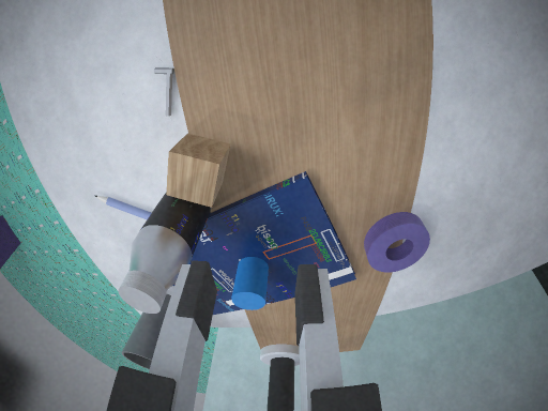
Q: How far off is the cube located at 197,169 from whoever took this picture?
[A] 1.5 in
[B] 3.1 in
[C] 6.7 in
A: C
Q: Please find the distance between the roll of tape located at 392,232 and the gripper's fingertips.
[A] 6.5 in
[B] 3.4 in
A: A
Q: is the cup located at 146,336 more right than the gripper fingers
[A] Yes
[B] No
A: B
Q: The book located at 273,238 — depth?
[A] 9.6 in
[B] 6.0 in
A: A
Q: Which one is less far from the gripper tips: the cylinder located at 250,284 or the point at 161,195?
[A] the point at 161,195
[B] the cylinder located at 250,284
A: B
